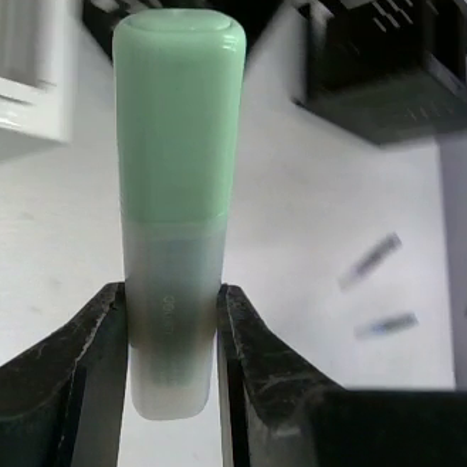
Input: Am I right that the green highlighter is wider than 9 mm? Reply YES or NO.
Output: YES
